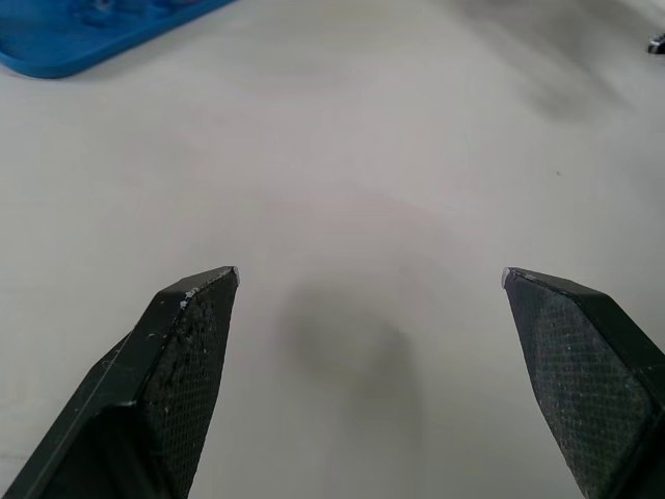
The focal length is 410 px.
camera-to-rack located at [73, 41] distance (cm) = 13.9
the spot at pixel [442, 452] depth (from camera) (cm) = 10.5
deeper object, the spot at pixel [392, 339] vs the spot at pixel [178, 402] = spot at pixel [392, 339]
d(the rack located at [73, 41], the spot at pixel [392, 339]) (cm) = 14.6
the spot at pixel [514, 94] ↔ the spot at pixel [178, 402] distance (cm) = 20.6
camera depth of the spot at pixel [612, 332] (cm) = 6.5
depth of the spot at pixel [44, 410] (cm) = 8.9
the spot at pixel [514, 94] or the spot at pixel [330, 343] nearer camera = spot at pixel [330, 343]
